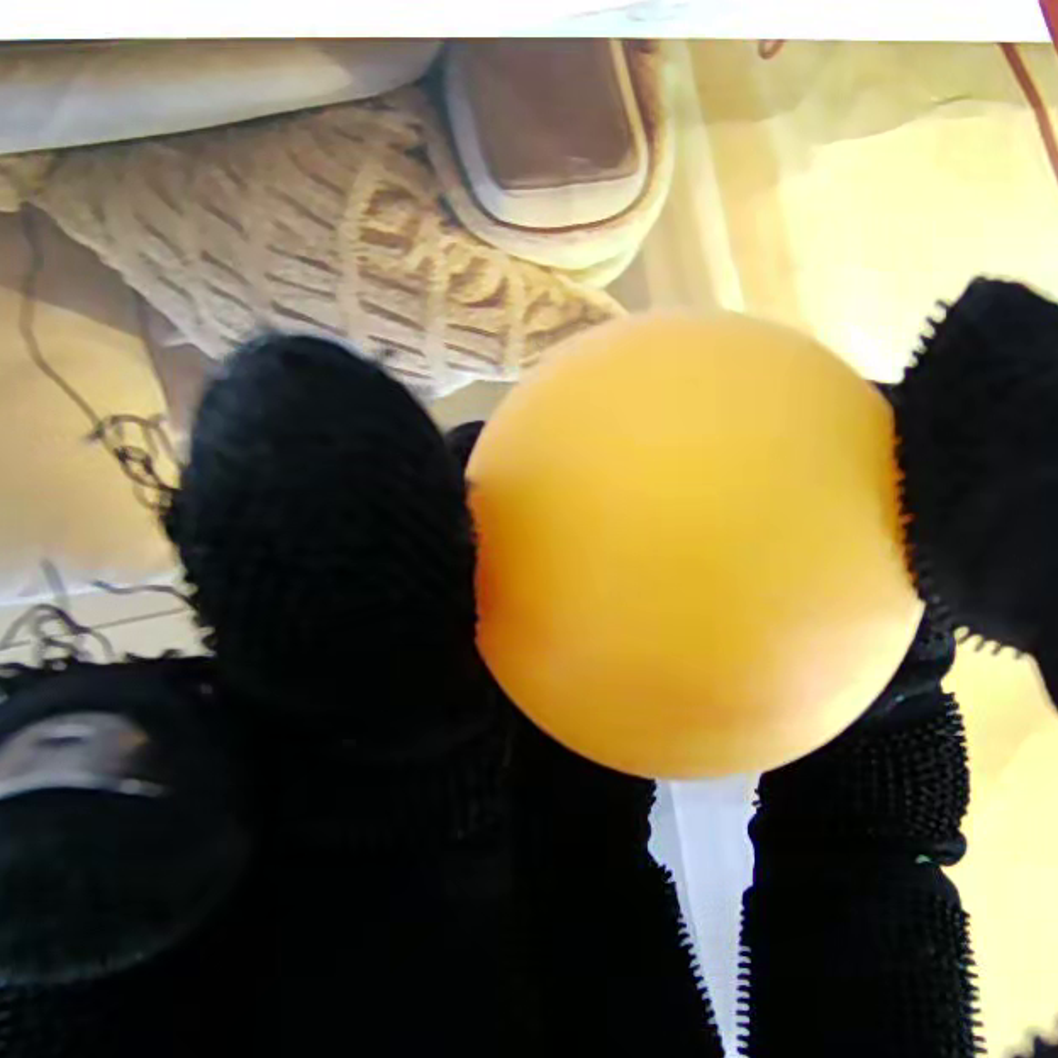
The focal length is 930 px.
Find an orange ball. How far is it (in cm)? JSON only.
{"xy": [701, 607], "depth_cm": 8.7}
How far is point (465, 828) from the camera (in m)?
0.085
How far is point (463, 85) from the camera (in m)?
0.484
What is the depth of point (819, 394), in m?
0.091
